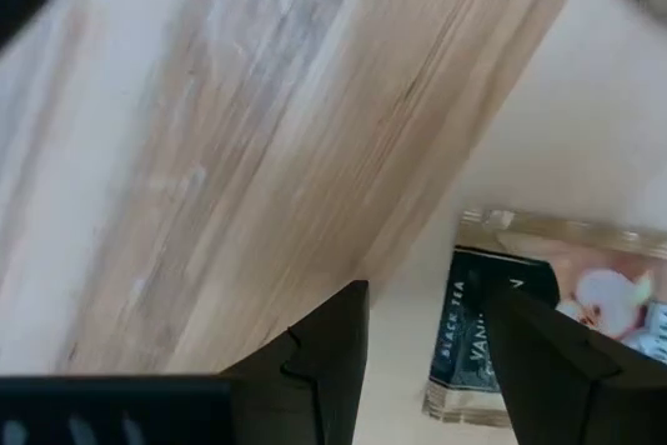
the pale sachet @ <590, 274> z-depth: 0.118 m
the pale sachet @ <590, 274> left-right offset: right: 0.048 m
